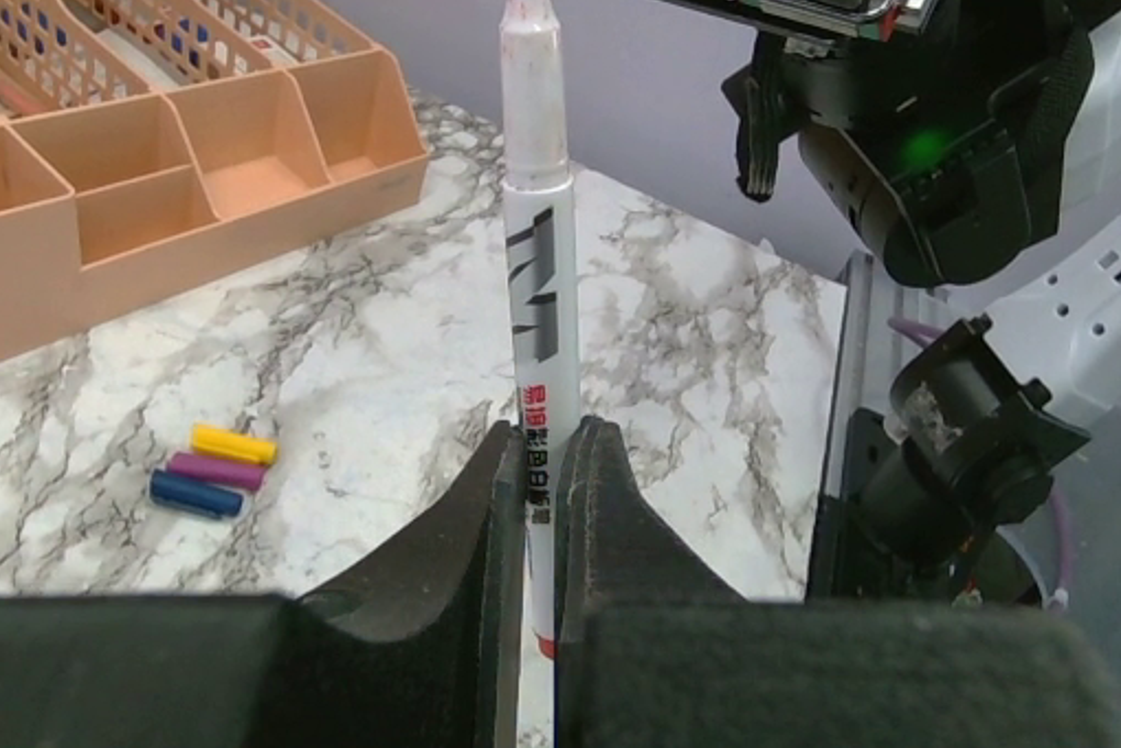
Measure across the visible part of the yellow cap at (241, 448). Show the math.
Actual span ≈ 4.2 cm
Edge pixels: (191, 436), (276, 457)
Span in the image = √((276 − 191)² + (457 − 436)²) = 88 px
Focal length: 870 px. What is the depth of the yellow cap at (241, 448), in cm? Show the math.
Distance from the camera = focal length × actual span ÷ span in the image = 870 × 4.2 ÷ 88 = 41.5 cm
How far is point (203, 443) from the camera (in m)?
0.416
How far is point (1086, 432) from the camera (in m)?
0.414
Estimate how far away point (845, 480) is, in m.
0.545
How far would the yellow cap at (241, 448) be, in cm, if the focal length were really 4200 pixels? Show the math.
Distance from the camera = focal length × actual span ÷ span in the image = 4200 × 4.2 ÷ 88 = 200.5 cm
